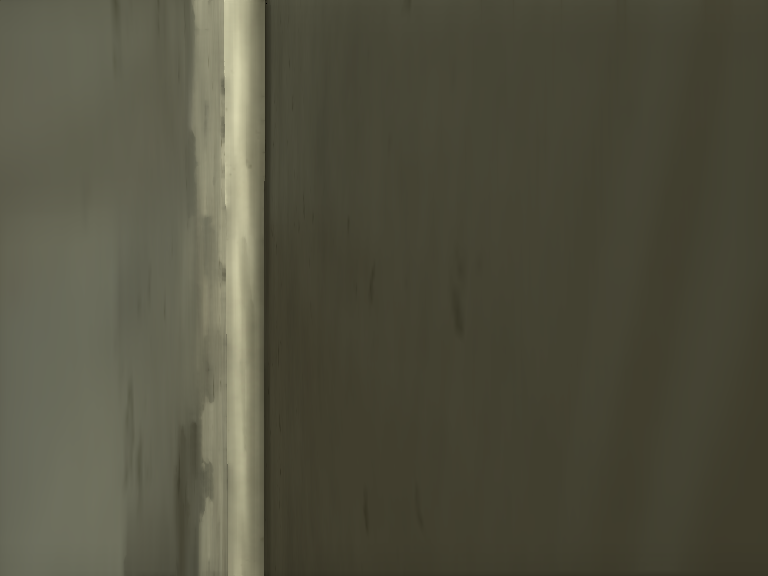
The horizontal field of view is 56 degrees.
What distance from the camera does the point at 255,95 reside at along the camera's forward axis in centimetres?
185.4

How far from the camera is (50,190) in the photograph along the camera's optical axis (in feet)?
0.369

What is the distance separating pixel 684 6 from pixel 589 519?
0.328 ft

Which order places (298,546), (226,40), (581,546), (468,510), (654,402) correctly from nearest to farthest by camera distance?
1. (654,402)
2. (581,546)
3. (468,510)
4. (298,546)
5. (226,40)

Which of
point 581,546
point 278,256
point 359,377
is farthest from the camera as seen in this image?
point 278,256

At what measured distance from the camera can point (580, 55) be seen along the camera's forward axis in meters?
0.155

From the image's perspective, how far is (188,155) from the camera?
0.437 meters

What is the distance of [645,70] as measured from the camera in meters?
0.130

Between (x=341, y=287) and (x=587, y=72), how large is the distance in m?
0.368

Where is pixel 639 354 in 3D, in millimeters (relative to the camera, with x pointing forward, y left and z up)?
(133, -47, -12)

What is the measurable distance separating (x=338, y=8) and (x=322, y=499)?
0.399 metres

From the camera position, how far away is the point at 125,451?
0.186 metres

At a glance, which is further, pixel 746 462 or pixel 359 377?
pixel 359 377

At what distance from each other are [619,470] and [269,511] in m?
1.659

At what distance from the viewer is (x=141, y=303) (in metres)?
0.219

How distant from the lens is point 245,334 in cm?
196.8

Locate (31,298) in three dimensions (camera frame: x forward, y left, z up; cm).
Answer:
(10.2, 4.9, -0.1)

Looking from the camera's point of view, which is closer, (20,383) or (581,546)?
(20,383)

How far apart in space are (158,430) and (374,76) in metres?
0.217

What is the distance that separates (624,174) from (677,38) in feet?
0.086

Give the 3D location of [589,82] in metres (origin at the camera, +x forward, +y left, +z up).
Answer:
(0.151, -0.043, 0.043)

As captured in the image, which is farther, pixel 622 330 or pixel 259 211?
pixel 259 211

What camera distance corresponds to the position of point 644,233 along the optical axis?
13.1 cm
